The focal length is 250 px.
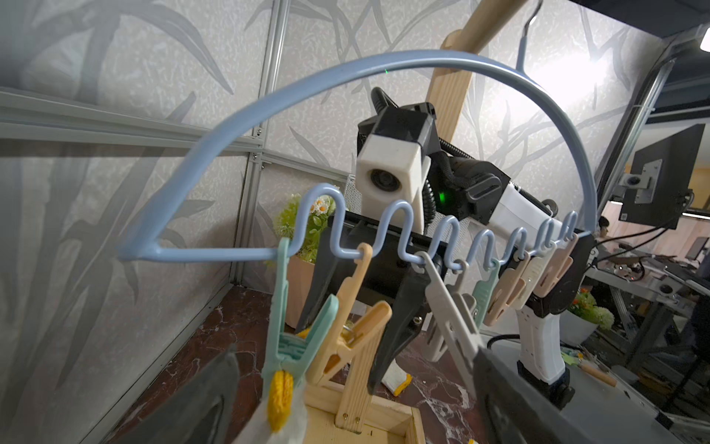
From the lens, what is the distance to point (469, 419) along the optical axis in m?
0.517

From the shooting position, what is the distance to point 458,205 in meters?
0.262

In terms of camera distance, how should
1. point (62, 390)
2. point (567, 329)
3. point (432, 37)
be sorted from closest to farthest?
1. point (62, 390)
2. point (432, 37)
3. point (567, 329)

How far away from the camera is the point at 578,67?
69.6 centimetres

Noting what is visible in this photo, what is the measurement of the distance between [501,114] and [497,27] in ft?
1.938

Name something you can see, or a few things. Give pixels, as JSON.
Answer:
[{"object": "beige clip", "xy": [346, 337]}, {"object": "light-blue hanger", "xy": [383, 69]}, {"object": "green clip", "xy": [285, 346]}]

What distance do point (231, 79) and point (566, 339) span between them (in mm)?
1356

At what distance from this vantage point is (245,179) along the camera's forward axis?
69.9 centimetres

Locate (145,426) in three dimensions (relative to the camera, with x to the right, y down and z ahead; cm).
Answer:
(-5.3, 4.9, 6.2)

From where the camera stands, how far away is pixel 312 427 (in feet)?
1.351

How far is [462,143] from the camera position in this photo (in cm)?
73.3

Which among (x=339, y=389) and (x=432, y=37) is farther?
(x=432, y=37)

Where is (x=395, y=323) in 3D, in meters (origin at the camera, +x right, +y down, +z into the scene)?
(0.026, 0.058, 0.152)

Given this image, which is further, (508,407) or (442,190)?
(442,190)

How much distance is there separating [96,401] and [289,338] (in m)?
0.461

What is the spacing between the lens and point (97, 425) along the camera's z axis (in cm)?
34.6

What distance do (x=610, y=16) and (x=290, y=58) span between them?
837mm

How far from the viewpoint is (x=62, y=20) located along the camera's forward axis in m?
0.216
